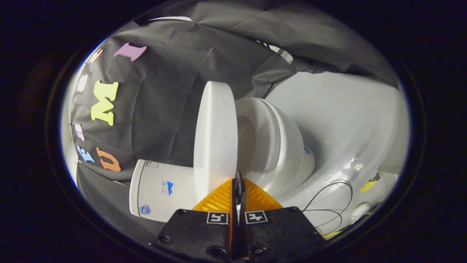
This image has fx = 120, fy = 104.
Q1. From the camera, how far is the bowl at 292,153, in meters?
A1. 0.213 meters

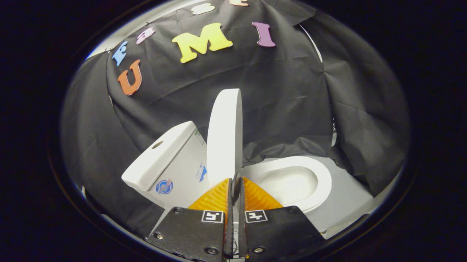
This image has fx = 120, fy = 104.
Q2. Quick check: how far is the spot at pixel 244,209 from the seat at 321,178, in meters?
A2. 0.453 meters

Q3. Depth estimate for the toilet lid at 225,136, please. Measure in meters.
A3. 0.146 meters

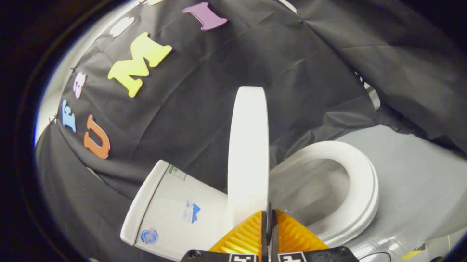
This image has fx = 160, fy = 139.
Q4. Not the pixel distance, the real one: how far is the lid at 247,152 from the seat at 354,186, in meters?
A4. 0.282 meters

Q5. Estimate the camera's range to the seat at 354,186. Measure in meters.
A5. 0.235 meters

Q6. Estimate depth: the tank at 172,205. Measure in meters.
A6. 0.391 meters

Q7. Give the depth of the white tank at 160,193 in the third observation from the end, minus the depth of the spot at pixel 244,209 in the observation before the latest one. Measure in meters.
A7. 0.275 meters

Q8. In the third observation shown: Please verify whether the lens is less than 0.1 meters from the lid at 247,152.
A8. no

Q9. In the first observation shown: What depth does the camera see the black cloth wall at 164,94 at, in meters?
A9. 0.759 meters

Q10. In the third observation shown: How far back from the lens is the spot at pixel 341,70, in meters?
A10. 0.738 meters

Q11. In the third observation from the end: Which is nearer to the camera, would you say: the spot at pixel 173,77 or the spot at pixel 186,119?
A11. the spot at pixel 173,77

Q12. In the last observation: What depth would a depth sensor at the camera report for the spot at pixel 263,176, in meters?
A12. 0.130 meters

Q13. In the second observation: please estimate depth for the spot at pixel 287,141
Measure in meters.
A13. 1.139 meters

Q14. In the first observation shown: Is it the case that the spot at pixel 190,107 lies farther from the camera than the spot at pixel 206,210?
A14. yes

